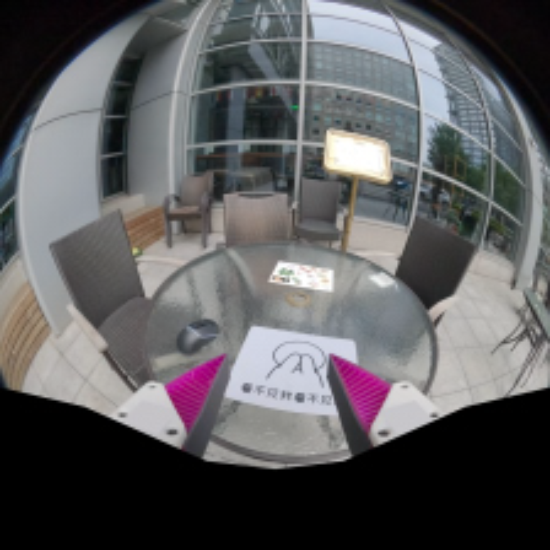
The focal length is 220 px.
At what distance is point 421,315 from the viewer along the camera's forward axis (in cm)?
57.6

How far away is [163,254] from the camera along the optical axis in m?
2.62

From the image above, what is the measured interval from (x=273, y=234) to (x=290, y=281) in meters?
0.97

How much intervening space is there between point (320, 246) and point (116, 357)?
43.90 inches

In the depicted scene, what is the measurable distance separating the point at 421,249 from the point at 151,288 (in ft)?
7.78

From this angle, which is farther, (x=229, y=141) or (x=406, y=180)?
(x=229, y=141)

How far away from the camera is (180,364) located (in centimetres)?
41.0

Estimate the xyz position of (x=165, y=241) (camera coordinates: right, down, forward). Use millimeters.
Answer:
(-1699, -501, 2997)

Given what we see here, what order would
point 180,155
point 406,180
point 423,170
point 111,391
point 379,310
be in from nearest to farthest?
point 379,310, point 111,391, point 423,170, point 406,180, point 180,155

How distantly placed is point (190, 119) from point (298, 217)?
7.861ft

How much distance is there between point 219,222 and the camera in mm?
3239

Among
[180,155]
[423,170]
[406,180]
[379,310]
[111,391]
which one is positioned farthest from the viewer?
[180,155]

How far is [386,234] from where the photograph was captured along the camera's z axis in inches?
112.93

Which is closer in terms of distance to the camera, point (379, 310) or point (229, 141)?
point (379, 310)

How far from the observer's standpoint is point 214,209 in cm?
315.7

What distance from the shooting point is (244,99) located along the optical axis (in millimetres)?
2367

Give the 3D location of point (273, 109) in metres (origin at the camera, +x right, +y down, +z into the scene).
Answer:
(-0.025, -2.362, 2.397)

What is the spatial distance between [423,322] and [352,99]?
2994 millimetres

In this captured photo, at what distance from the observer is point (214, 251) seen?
91.0cm

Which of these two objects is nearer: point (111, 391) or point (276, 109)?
point (111, 391)

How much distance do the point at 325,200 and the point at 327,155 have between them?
1523mm

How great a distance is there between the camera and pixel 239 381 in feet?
1.27

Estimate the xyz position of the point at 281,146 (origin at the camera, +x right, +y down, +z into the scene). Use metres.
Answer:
(0.080, -1.827, 2.678)
